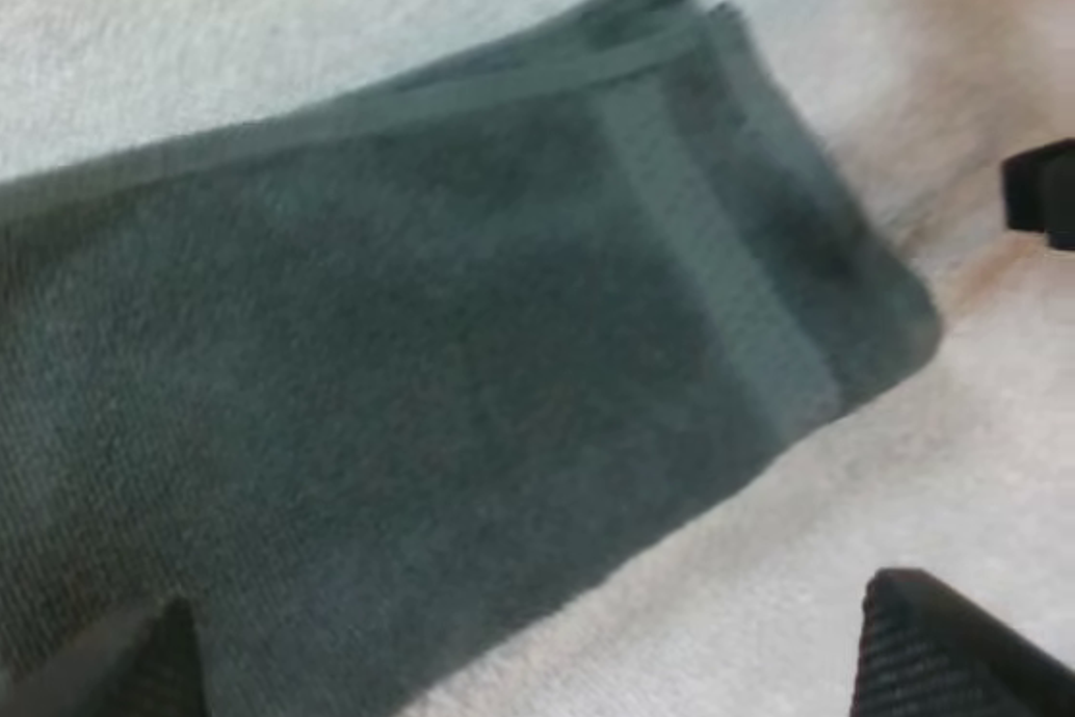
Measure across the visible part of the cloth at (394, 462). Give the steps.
True size ≈ 14.3 cm
Edge pixels: (284, 121), (460, 663)
Size in pixels = √((460 − 284)² + (663 − 121)²) = 570 px
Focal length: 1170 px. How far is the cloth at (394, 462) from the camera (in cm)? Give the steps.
Depth = focal length × true size ÷ size in pixels = 1170 × 14.3 ÷ 570 = 29.4 cm
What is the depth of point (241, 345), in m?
0.280
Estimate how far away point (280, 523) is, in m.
0.277
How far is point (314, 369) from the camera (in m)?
0.288
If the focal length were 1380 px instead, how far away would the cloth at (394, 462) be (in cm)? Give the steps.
Depth = focal length × true size ÷ size in pixels = 1380 × 14.3 ÷ 570 = 34.6 cm
